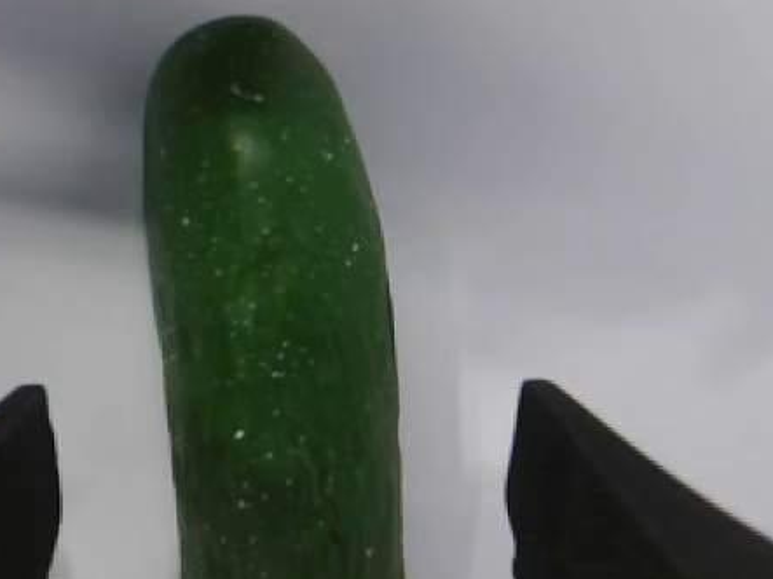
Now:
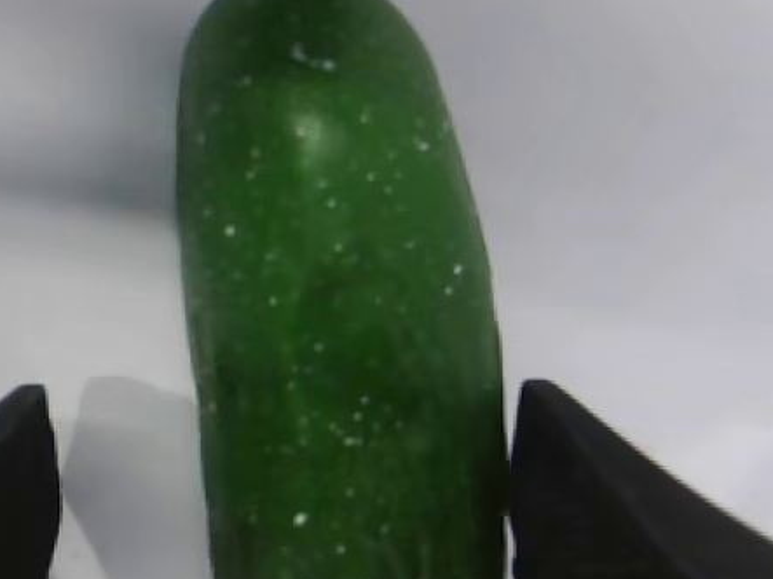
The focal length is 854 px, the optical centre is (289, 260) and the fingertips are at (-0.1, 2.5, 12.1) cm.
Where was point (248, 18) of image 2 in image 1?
[198, 62]
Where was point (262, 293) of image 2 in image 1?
[210, 268]
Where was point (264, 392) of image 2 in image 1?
[212, 340]
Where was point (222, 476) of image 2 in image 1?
[180, 417]
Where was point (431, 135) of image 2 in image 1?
[335, 148]
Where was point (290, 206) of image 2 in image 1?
[230, 202]
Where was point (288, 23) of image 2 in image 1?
[228, 66]
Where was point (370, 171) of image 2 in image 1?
[289, 175]
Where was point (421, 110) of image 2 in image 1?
[327, 129]
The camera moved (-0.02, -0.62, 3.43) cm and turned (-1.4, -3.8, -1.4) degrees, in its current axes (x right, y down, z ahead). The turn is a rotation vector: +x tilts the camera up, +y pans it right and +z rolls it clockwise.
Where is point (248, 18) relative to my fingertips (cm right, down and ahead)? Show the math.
Same point in image 1: (198, 62)
Lens distortion: small
With the camera's turn undone = (198, 62) rotated by (1.4, 3.8, 1.4) degrees = (260, 39)
Disparity in y = 39 − 18 = 21 px
Pixels from centre = 39 − 260 = -221 px
Depth = (focal length × move down − pixels from centre × move ahead) ÷ disparity = (854 × (-0.62) − (-221) × 3.43) ÷ 21 = (-529.48 − (-758.03)) ÷ 21 = 228.55 ÷ 21 = 10.9 cm
Right of the camera = (x − centre x) × depth ÷ focal length = (248 − 289) × 10.9 ÷ 854 = -0.5 cm
Down from the camera = (y − centre y) × depth ÷ focal length = (18 − 260) × 10.9 ÷ 854 = -3.1 cm
From the fingertips = (right, down, depth) − fingertips = (-0.5, -3.1, 10.9) − (-0.1, 2.5, 12.1) = (-0.4, -5.6, -1.2) cm
Between the fingers? no
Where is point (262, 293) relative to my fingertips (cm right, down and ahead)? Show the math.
Same point in image 1: (210, 268)
Lens distortion: small
With the camera's turn undone = (210, 268) rotated by (1.4, 3.8, 1.4) degrees = (267, 246)
Disparity in y = 246 − 293 = -47 px
Pixels from centre = 246 − 260 = -14 px
Depth = (focal length × move down − pixels from centre × move ahead) ÷ disparity = (854 × (-0.62) − (-14) × 3.43) ÷ (-47) = (-529.48 − (-48.02)) ÷ (-47) = -481.46 ÷ (-47) = 10.2 cm
Right of the camera = (x − centre x) × depth ÷ focal length = (262 − 289) × 10.2 ÷ 854 = -0.3 cm
Down from the camera = (y − centre y) × depth ÷ focal length = (293 − 260) × 10.2 ÷ 854 = 0.4 cm
From the fingertips = (right, down, depth) − fingertips = (-0.3, 0.4, 10.2) − (-0.1, 2.5, 12.1) = (-0.2, -2.1, -1.9) cm
Between the fingers? no
